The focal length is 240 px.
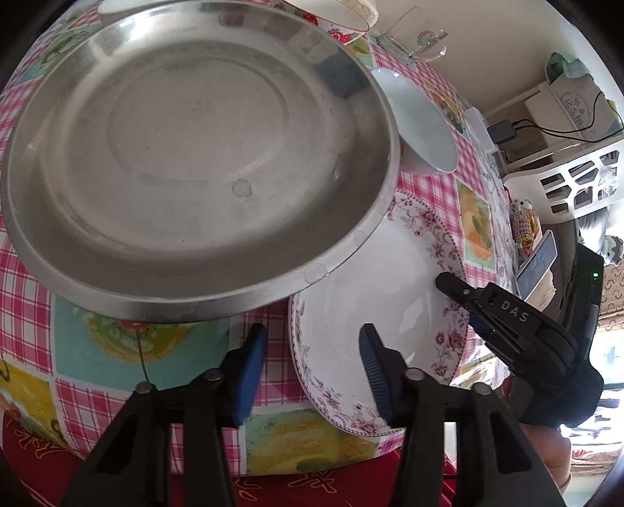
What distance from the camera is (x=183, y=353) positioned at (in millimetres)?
113

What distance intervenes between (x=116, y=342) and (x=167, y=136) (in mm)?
115

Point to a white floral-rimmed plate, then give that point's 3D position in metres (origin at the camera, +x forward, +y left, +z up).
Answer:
[390, 296], at (0.179, -0.062, -0.022)

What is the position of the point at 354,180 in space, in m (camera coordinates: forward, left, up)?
(0.128, -0.024, 0.050)

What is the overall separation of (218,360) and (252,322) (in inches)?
1.18

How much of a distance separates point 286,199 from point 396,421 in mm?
115

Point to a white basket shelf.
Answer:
(569, 183)

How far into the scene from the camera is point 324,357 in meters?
0.146

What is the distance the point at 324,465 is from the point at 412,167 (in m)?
0.242

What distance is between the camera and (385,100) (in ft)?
0.423

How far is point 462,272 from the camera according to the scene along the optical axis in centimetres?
19.4

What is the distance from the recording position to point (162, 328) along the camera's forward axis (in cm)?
10.9

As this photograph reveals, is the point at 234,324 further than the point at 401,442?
No

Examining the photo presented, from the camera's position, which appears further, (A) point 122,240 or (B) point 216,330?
(B) point 216,330

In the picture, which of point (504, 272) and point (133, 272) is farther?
point (504, 272)

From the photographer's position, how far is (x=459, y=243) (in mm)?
247

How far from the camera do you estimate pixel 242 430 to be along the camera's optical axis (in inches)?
4.66

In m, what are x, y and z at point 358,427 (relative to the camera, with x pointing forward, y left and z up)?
(0.126, -0.030, -0.101)

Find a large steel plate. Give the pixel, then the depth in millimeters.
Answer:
(195, 148), 104 millimeters

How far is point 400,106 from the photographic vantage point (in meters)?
0.190
